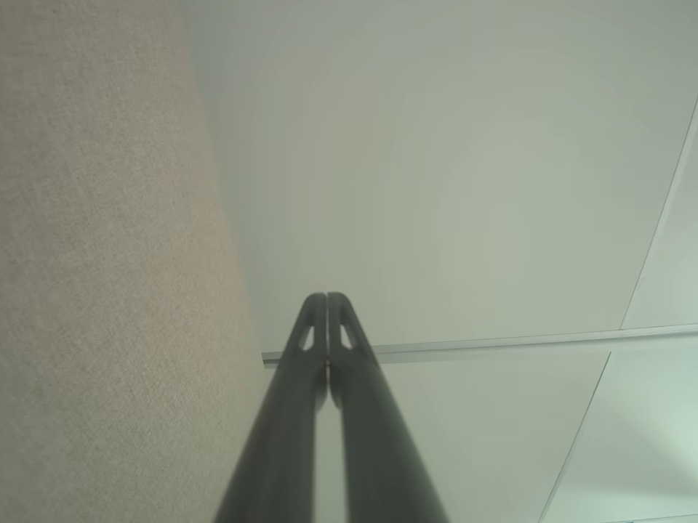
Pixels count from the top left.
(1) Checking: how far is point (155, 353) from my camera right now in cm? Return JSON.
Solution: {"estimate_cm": 23.7}
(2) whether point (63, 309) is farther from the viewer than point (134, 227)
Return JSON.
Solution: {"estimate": false}
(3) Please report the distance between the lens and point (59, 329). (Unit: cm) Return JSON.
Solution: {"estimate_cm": 16.2}
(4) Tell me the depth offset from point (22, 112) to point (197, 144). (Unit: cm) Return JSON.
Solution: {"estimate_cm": 20.6}
